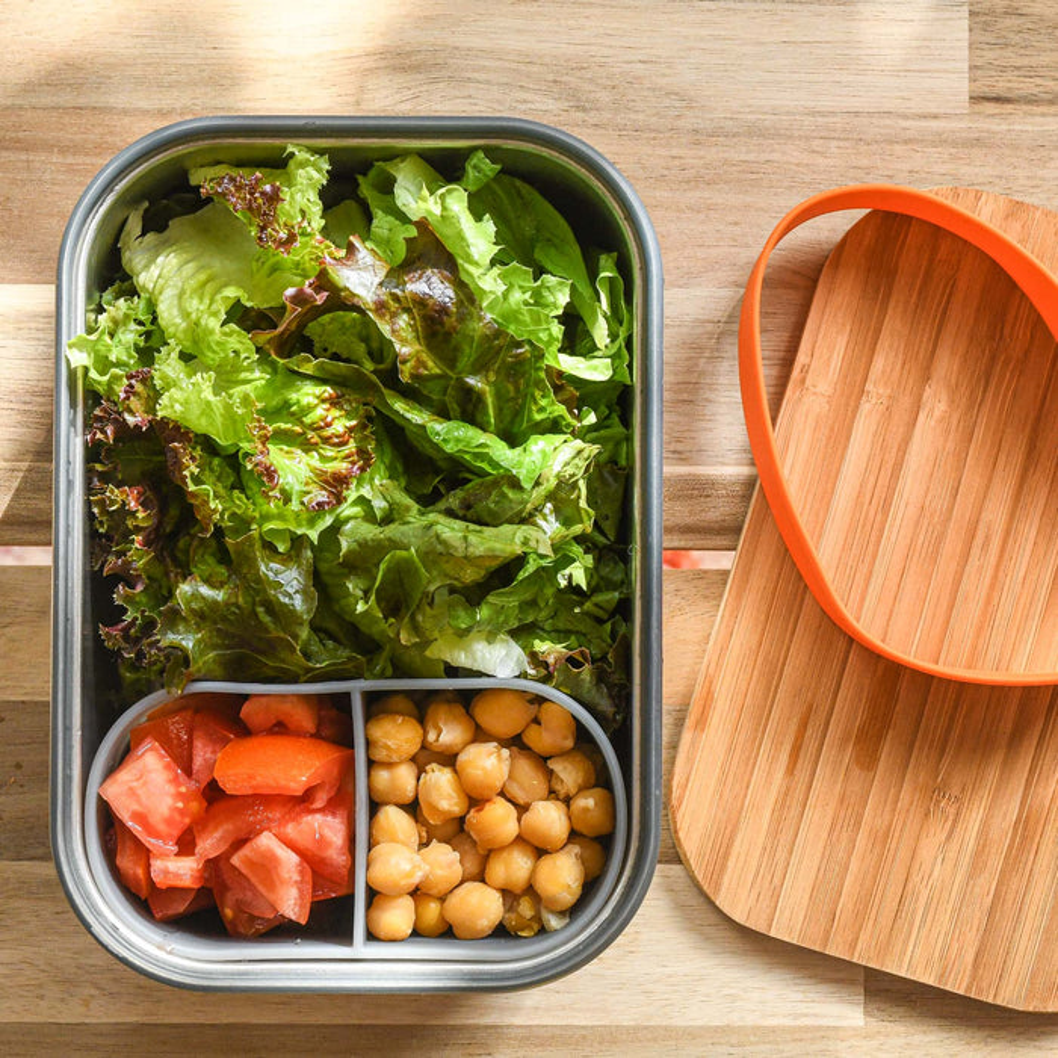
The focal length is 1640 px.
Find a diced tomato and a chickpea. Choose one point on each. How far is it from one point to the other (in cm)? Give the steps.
Diced tomato: at (283, 767), depth ≈ 33.8 cm
Chickpea: at (502, 711), depth ≈ 34.6 cm
Offset in the image plane ≈ 4.6 cm
Depth offset = 34.6 - 33.8 = 0.8 cm
Total distance = √(offset in the image plane² + depth offset²) = √(4.6² + 0.8²) = 4.7 cm
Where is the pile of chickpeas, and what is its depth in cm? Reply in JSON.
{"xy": [481, 815], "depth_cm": 34.6}
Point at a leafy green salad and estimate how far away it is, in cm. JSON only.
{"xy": [363, 433], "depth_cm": 33.5}
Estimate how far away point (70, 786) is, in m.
0.339
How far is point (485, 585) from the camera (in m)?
0.339
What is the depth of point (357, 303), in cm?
32.7
